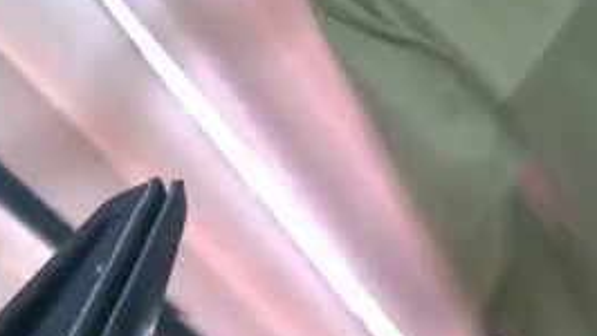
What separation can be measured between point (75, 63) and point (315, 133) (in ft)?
0.912

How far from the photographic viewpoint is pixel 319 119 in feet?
2.904

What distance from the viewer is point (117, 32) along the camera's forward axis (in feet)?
2.386

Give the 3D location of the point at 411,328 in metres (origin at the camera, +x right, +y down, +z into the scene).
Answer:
(0.173, 0.244, 1.089)

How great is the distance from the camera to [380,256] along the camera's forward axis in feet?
3.295

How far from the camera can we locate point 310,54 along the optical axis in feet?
2.751

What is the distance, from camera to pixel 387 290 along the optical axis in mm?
1033

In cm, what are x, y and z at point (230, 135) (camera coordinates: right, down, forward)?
(-7.2, -3.5, 82.1)

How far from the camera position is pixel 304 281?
0.969 metres

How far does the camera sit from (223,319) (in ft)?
3.254

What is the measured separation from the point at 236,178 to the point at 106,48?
20.2 centimetres

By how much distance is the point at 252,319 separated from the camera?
1023mm

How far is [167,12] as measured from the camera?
739 millimetres

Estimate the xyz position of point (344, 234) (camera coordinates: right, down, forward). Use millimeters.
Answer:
(62, 87, 959)

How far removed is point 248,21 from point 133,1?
0.415 feet

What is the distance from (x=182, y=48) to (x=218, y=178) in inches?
6.22
